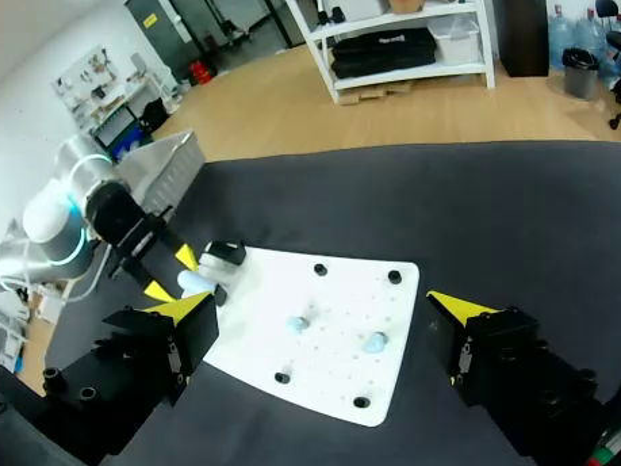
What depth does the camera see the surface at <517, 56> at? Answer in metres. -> About 1.20 metres.
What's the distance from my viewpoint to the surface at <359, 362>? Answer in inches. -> About 9 inches.
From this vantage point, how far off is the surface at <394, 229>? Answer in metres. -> About 0.31 metres.
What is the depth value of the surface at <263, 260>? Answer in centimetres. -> About 36 centimetres.
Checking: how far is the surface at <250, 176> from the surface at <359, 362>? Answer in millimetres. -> About 361 millimetres.
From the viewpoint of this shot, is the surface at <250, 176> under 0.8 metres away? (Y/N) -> Y.
